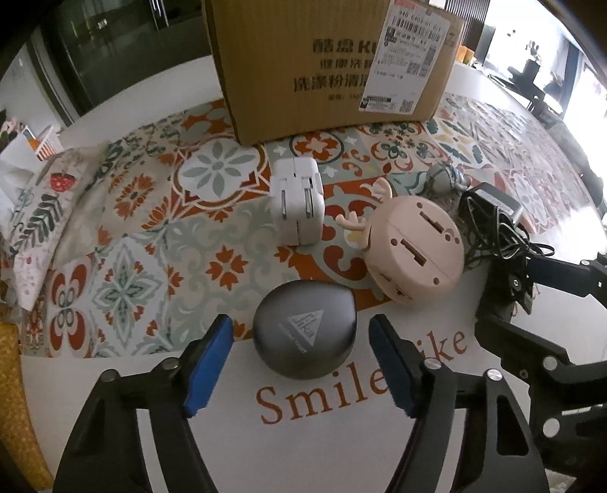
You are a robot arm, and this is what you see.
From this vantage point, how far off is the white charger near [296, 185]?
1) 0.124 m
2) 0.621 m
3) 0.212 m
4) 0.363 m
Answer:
1
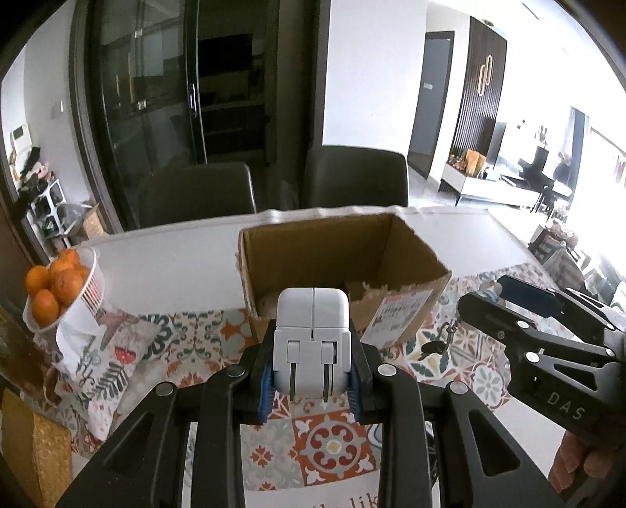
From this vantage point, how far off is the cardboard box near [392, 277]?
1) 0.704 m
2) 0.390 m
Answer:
2
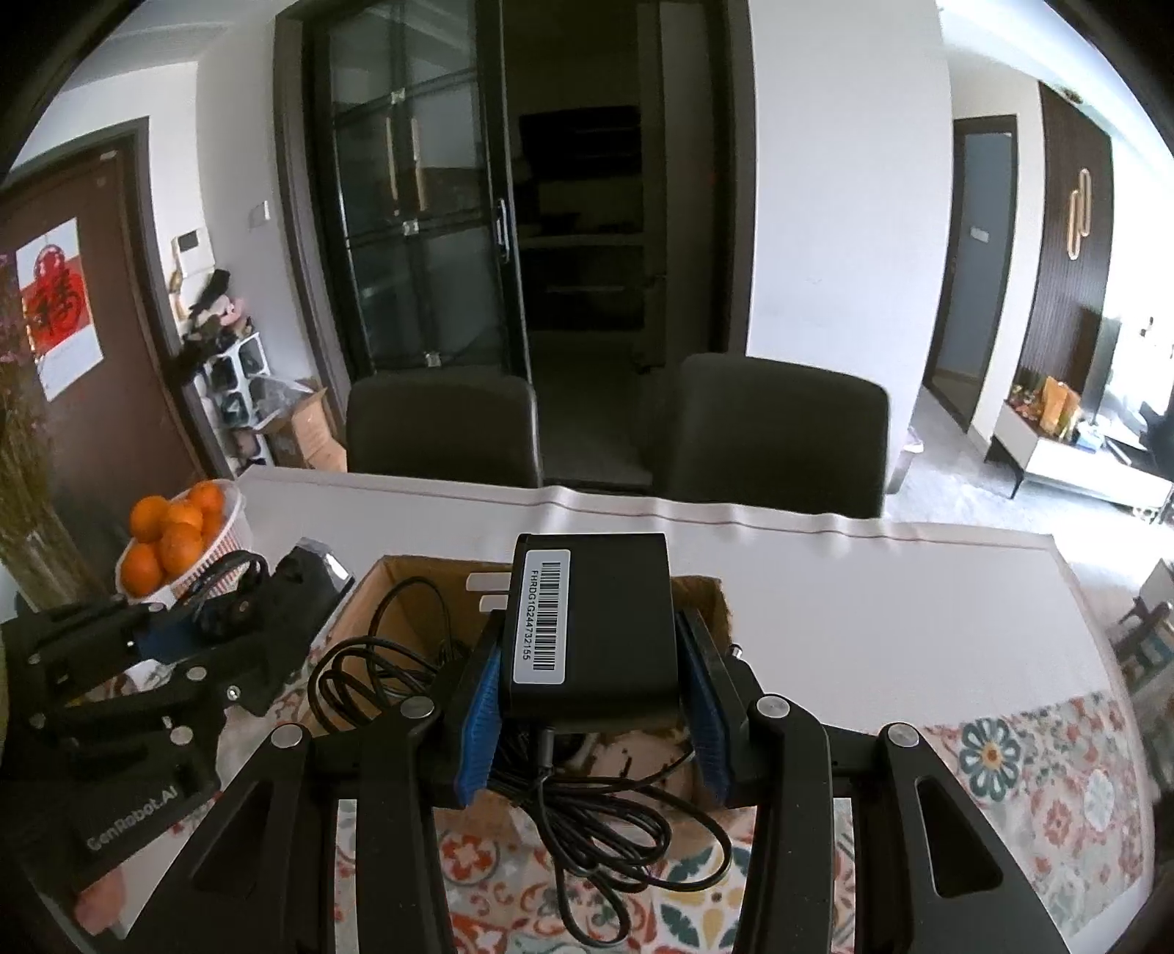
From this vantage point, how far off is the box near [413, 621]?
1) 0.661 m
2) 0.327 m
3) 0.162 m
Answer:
2
